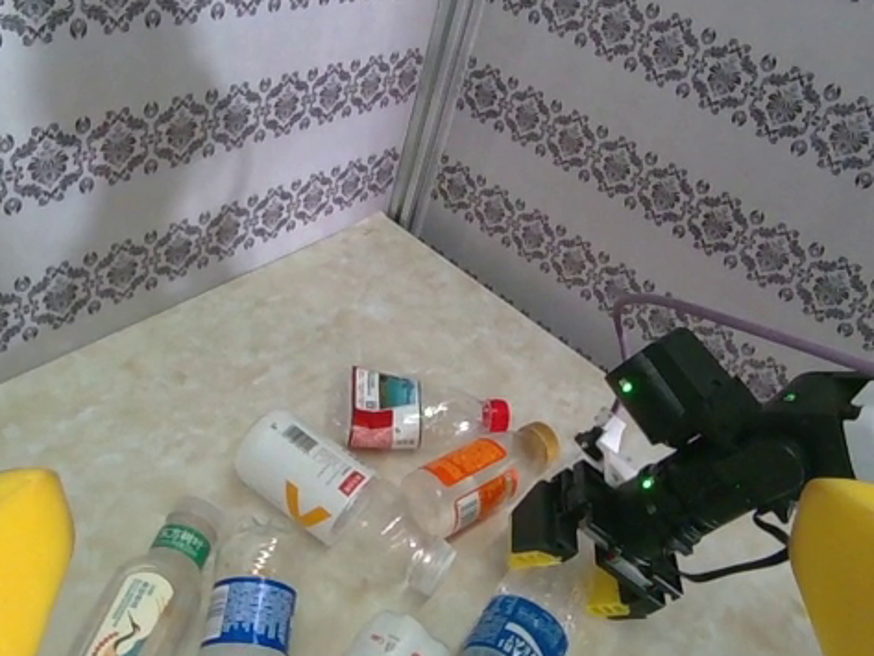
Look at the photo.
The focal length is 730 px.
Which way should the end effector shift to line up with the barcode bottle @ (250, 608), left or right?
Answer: Left
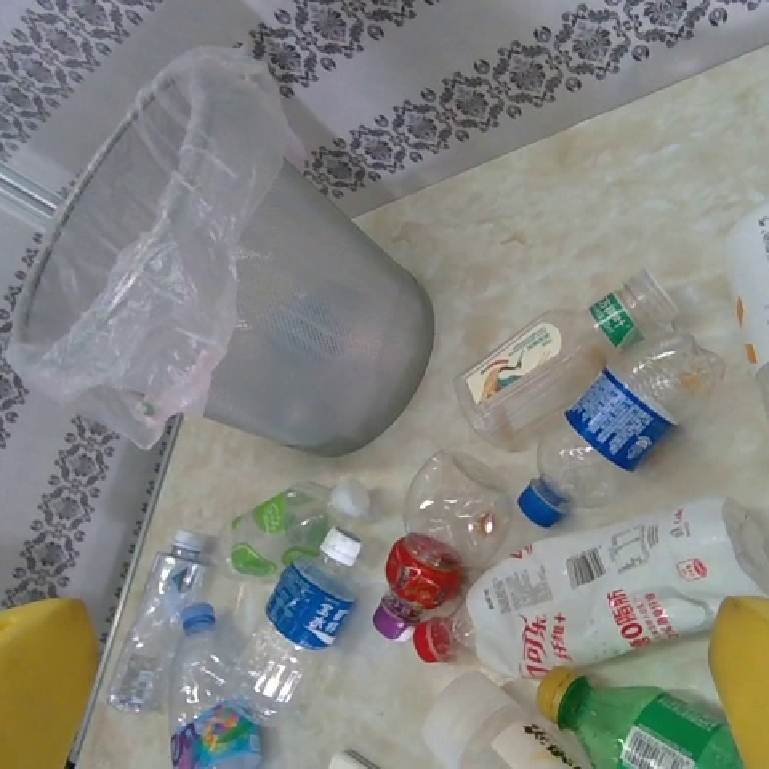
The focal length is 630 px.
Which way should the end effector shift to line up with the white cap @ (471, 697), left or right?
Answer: Right
